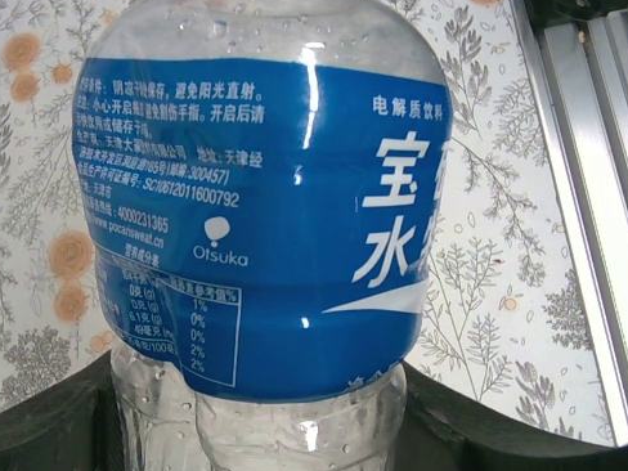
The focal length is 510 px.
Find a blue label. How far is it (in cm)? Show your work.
Pixel: (260, 194)
Edge pixels: (241, 397), (266, 62)
Span in the image = sqrt((266 - 241)^2 + (397 - 62)^2) = 336 px
True span: about 4.5 cm
Depth = focal length * true span / span in the image = 510 * 4.5 / 336 = 6.8 cm
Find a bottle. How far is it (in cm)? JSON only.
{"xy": [263, 117], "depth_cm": 6.1}
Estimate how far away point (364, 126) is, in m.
0.063
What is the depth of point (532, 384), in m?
0.327
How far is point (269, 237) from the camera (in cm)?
6.5
